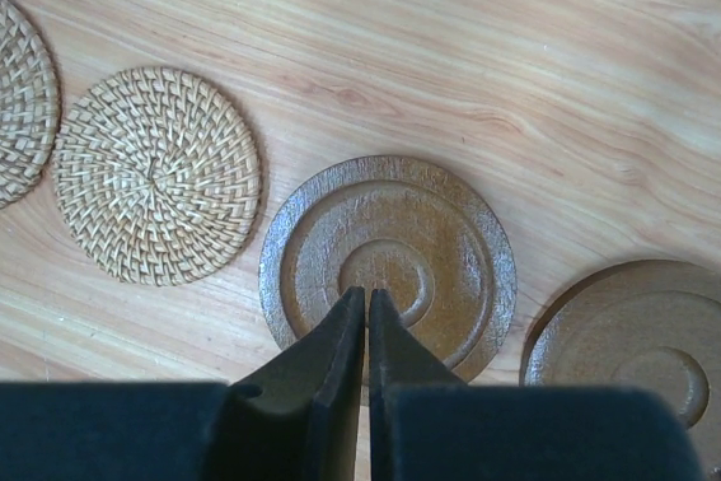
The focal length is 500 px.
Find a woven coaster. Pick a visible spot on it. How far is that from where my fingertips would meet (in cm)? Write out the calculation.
Where the fingertips would meet: pixel (366, 301), depth ≈ 14.9 cm
Woven coaster: pixel (155, 169), depth ≈ 21.9 cm
Ahead = object depth - fingertip depth = 21.9 - 14.9 = 7.0 cm
Right of the fingertips ≈ -9.7 cm
Down from the fingertips ≈ -4.9 cm
Straight-line distance = √(ahead² + right² + down²) = √(7.0² + (-9.7)² + (-4.9)²) = 12.9 cm
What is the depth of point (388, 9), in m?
0.20
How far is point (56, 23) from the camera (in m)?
0.22
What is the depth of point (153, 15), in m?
0.21
